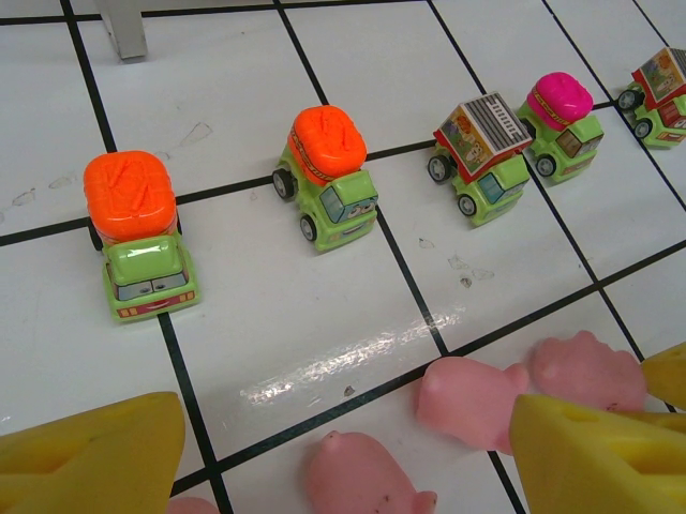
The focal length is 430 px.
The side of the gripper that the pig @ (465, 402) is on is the right.
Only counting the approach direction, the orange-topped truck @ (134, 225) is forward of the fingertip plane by five centimetres.
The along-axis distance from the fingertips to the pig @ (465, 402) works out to four centimetres.
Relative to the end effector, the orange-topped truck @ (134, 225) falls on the left.
